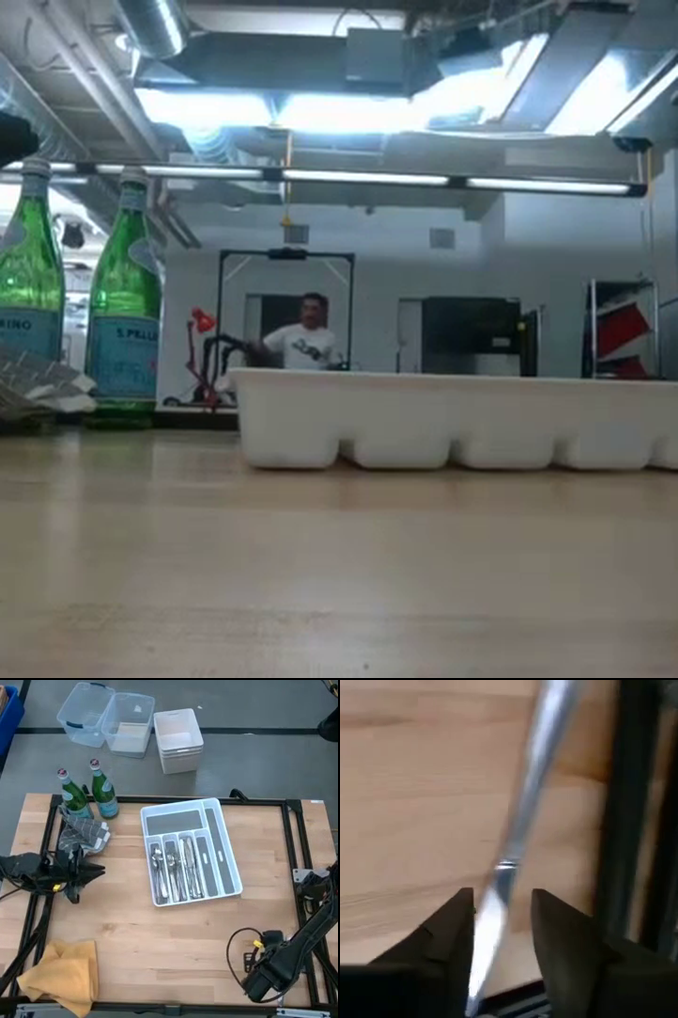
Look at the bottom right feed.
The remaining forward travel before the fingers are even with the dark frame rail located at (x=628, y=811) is 8.9 cm.
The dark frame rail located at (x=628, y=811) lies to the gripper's right.
